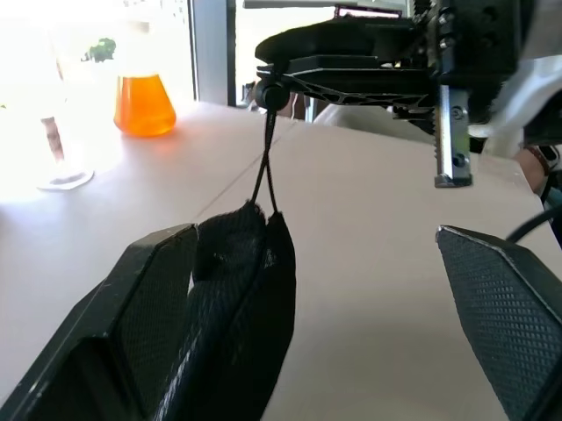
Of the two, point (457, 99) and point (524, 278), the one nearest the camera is point (524, 278).
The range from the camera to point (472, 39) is 14 cm.
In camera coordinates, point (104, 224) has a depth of 35 cm.
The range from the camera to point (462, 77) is 14 cm.
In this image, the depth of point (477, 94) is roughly 15 cm.
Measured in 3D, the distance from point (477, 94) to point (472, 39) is 2 cm.
